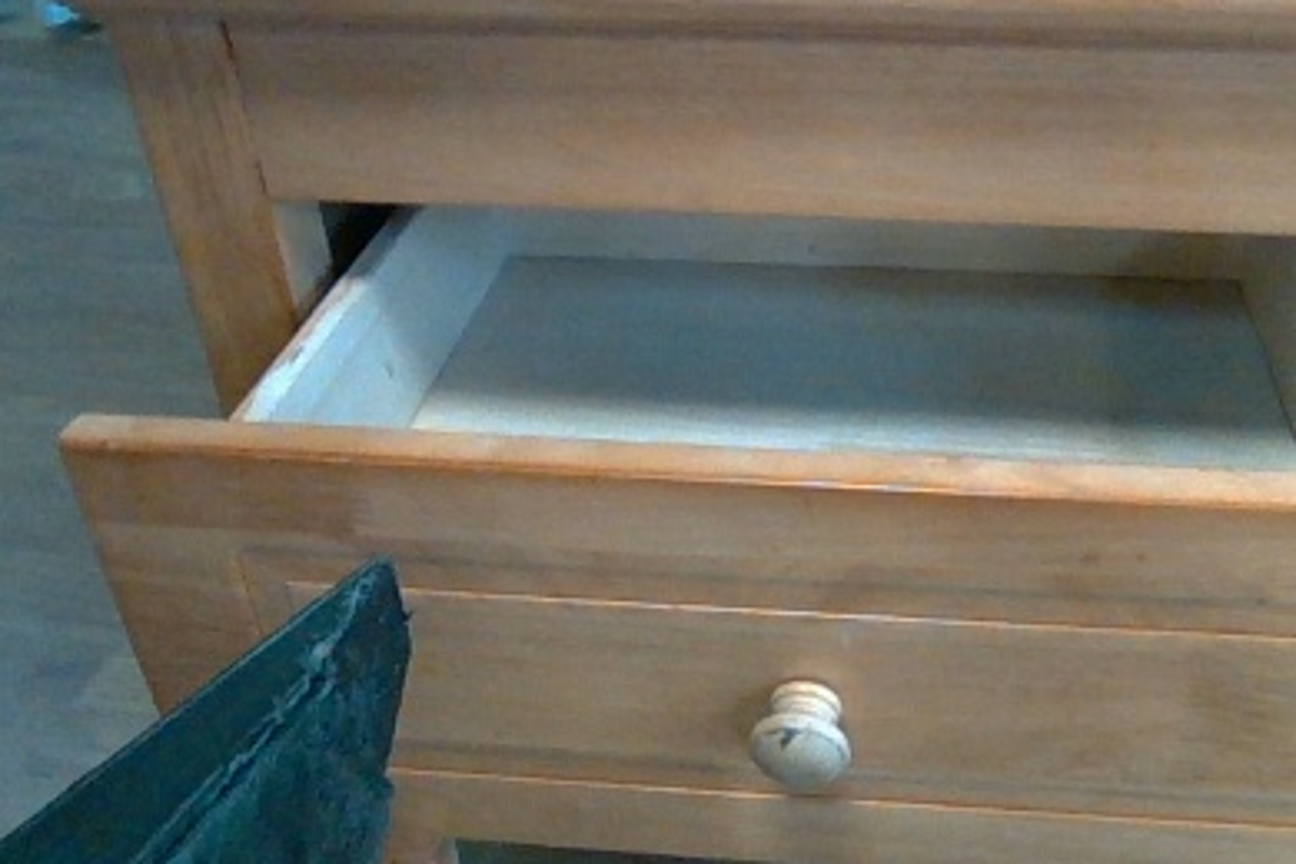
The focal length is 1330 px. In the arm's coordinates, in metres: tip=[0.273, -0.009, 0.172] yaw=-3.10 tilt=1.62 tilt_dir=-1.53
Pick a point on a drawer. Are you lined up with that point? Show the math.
Drawer: at (852, 629)
Where the gripper would land if lowered straight down: below the picture
Gap right in the picture ≈ -0.004 m
Gap up in the picture ≈ 0.176 m
Picture right, in the arm's axes = (cos(yaw), sin(yaw)) = (cos(-3.10), sin(-3.10)) = (-0.999, -0.042)
Picture up, in the arm's axes = (-sin(yaw), cos(yaw)) = (0.042, -0.999)
Move = gap right × picture right + gap up × picture up = -0.004 × (-0.999, -0.042) + 0.176 × (0.042, -0.999) = (0.011, -0.176) m
Target = tip + move = (0.273, -0.009) + (0.011, -0.176) = (0.284, -0.185) m
Length of the move = √(0.011² + (-0.176)²) = 0.176 m
Lined up (within 0.02 m)? 0.176 ≥ 0.02, so no
